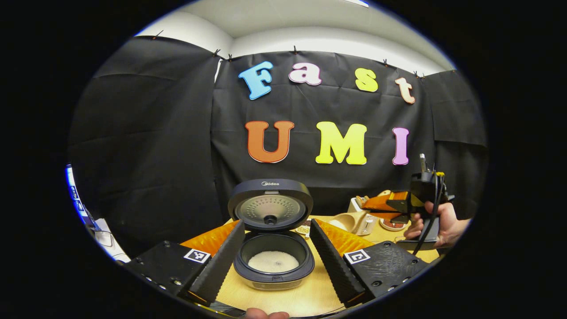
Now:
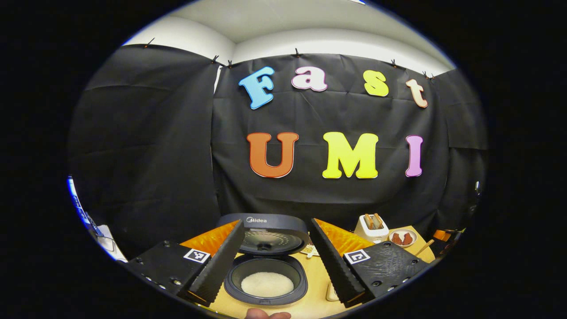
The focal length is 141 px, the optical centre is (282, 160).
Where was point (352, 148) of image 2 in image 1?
[343, 136]
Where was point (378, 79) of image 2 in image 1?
[368, 77]
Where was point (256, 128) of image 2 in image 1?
[254, 117]
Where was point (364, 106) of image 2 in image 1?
[355, 100]
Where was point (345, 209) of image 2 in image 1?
[337, 193]
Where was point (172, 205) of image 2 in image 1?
[172, 192]
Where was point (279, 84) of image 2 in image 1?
[277, 77]
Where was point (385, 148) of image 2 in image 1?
[373, 137]
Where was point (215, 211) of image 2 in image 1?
[213, 197]
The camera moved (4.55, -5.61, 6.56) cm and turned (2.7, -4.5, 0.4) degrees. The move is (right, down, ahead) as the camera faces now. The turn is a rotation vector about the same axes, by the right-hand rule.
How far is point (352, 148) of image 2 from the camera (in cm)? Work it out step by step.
Match in image 1: (343, 136)
Lens distortion: too large to triangulate
Estimated depth ≈ 75.8 cm
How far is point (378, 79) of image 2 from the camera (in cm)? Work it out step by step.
Match in image 1: (368, 77)
Lens distortion: too large to triangulate
Estimated depth ≈ 64.9 cm
